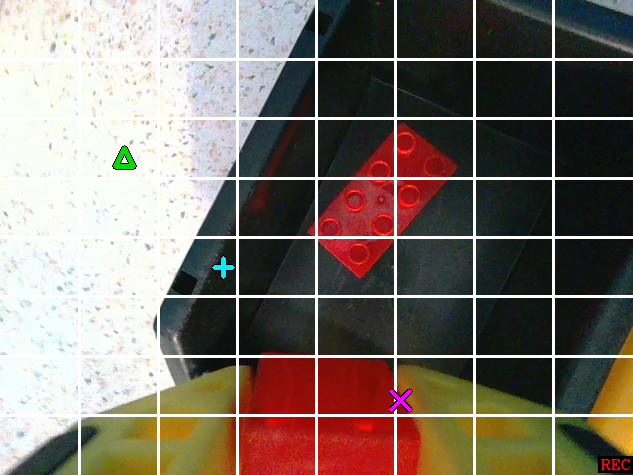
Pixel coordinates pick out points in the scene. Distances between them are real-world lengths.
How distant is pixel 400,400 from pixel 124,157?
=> ~7.7 in
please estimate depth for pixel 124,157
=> Roughly 8.3 in from the viewpoint.
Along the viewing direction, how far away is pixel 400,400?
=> Roughly 3.1 in from the viewpoint.
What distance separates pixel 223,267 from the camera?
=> Looks like 4.9 in.
